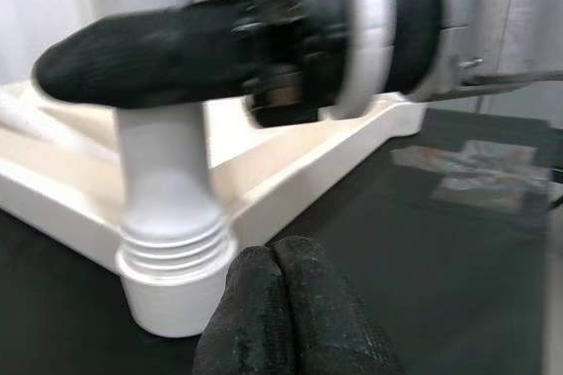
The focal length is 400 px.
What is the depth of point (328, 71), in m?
0.112
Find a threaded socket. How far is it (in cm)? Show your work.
Pixel: (173, 246)
Edge pixels: (121, 227), (225, 216)
Size in the image = √((225 - 121)² + (227 - 216)²) = 105 px
True size ≈ 4.1 cm
Distance from the camera = focal length · true size / size in the image = 400 · 4.1 / 105 = 15.6 cm
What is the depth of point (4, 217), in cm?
25.4
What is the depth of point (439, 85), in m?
0.129
